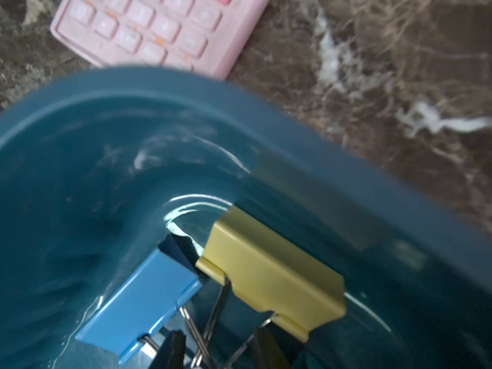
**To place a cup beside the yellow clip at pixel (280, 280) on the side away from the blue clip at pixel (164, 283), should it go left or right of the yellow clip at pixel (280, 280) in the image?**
right

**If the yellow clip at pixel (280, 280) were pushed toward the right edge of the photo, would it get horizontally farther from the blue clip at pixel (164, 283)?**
yes

